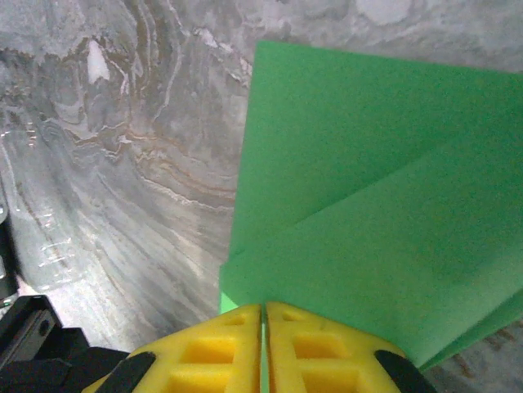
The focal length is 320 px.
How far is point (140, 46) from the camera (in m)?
0.114
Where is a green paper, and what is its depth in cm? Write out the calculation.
Position in the image: (378, 214)
Edge pixels: (366, 330), (401, 60)
Size in pixels = sqrt((401 - 366)**2 + (330 - 60)**2) = 272 px
Real size ~ 5.6 cm
Distance = focal length * real size / size in pixels = 320 * 5.6 / 272 = 6.6 cm
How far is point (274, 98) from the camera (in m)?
0.078
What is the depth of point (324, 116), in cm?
6.9
